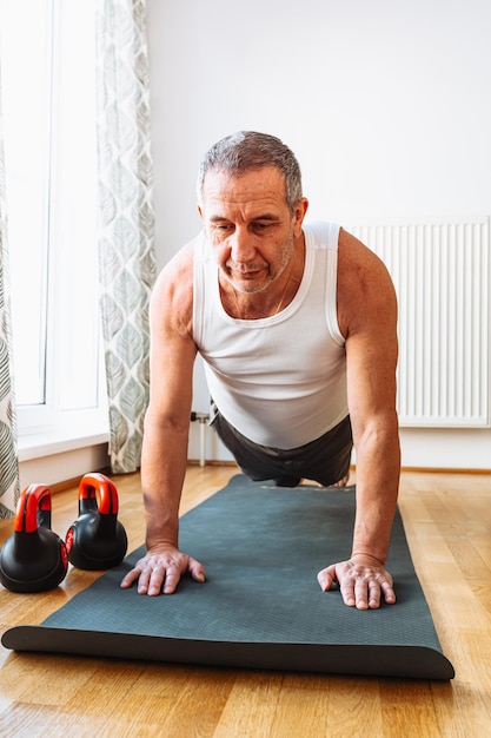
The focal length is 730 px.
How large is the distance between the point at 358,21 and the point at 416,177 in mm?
902

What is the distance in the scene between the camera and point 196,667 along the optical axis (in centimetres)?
114

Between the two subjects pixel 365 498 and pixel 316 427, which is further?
pixel 316 427

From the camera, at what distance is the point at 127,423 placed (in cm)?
350

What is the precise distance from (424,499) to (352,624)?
177 cm

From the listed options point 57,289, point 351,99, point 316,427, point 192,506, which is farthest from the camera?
point 351,99

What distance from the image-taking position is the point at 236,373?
5.68 feet

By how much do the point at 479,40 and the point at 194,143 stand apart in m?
1.60

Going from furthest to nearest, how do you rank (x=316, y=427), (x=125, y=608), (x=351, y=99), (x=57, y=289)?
(x=351, y=99)
(x=57, y=289)
(x=316, y=427)
(x=125, y=608)

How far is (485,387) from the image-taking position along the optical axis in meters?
3.76

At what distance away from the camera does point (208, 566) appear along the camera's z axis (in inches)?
65.3

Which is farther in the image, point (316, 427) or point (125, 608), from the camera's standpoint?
point (316, 427)

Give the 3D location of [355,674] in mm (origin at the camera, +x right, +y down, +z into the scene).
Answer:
(164, 458, 1101)

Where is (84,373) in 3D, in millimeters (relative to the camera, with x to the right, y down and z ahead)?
(-807, 21, 3670)

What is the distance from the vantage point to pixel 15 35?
3021 mm

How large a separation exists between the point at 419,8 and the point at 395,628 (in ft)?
11.9

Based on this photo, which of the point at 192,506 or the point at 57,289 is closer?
the point at 192,506

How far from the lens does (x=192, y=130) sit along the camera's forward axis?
4094mm

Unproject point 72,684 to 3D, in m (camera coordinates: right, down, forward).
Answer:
(-0.25, 0.46, 1.07)

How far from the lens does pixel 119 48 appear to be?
3.63m

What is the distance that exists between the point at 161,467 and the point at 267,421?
448mm

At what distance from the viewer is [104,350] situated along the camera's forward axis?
3410 millimetres

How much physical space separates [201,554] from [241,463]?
0.57 metres
